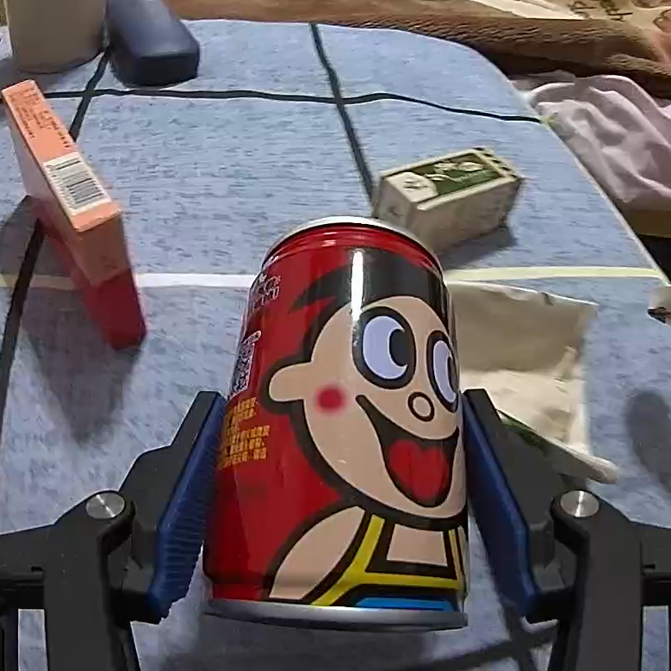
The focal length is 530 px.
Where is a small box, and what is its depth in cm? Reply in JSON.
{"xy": [448, 199], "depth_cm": 22.8}
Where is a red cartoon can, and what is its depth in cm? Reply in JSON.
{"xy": [338, 498], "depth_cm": 7.9}
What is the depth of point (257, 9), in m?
0.56
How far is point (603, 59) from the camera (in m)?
0.62
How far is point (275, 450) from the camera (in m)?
0.09
